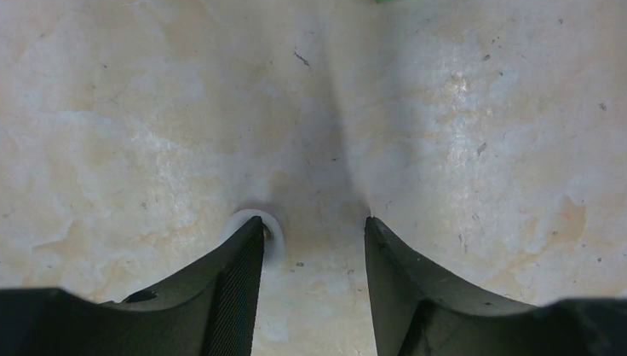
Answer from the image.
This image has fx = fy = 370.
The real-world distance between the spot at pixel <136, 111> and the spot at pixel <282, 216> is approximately 7.1 cm.
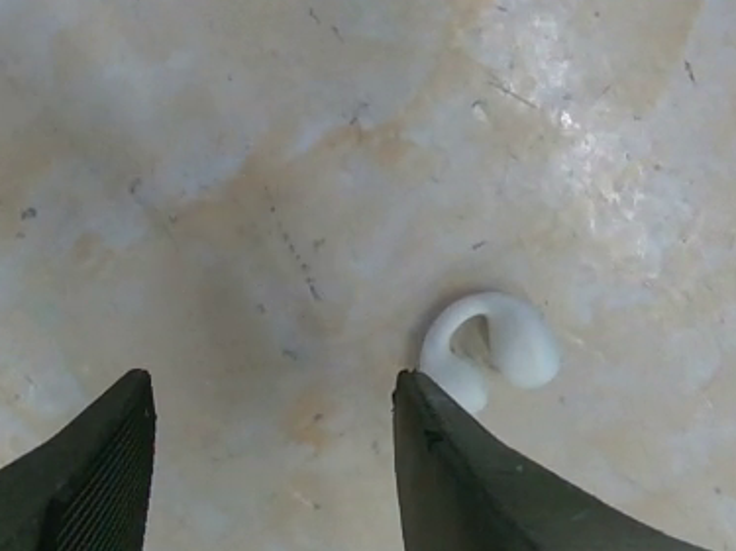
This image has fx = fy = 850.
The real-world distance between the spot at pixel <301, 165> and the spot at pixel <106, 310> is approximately 5.0 cm.
